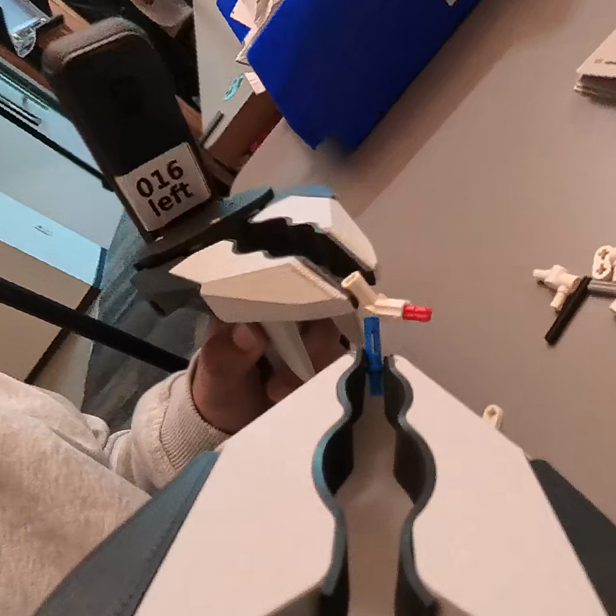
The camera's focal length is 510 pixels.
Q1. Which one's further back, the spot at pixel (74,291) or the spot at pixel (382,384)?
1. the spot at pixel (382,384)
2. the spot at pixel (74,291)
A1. 2

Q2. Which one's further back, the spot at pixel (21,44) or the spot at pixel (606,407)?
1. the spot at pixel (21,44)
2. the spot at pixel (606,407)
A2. 1

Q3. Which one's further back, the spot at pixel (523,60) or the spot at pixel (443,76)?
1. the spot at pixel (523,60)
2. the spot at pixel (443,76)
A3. 2

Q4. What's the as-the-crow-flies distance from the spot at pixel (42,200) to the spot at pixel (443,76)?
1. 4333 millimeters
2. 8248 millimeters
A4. 1

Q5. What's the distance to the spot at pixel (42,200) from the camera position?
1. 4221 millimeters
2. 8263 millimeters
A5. 1

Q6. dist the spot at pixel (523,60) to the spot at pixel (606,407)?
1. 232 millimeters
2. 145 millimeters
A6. 1

